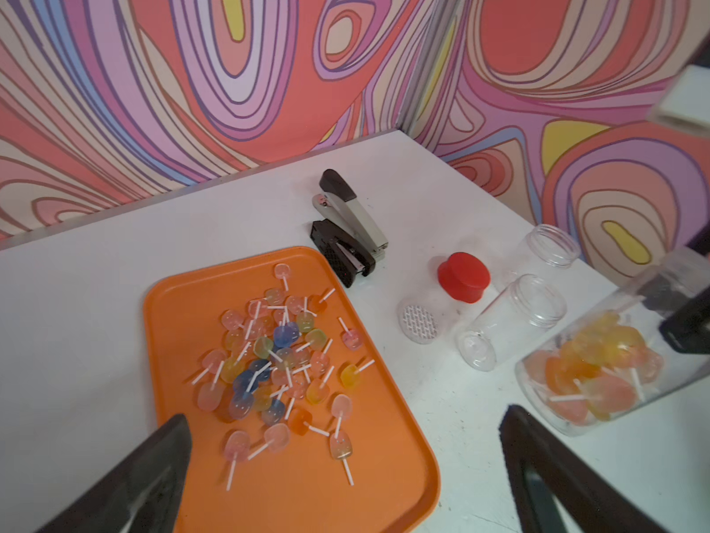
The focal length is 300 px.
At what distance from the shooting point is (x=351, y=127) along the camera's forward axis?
0.68 m

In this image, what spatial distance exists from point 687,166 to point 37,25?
33.96 inches

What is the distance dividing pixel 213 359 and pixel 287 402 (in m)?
0.09

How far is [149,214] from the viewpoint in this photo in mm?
397

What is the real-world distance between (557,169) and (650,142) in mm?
129

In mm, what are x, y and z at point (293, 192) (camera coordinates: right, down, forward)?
(-107, -118, 502)

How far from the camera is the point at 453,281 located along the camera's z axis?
441 millimetres

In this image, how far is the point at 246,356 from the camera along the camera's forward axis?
30.8 cm

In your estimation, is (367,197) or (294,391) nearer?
(294,391)

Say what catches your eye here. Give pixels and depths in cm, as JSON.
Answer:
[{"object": "orange tray", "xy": [191, 300], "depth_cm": 33.4}]

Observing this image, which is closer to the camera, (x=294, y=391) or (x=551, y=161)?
(x=294, y=391)

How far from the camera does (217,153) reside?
1.574 ft

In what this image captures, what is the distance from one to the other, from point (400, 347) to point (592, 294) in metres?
0.38

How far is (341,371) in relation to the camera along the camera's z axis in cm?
32.9

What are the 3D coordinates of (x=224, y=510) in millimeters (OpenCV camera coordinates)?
(-106, 184, 235)

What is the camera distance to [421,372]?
1.194 ft

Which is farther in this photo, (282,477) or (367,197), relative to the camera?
(367,197)

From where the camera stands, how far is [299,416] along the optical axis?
290mm
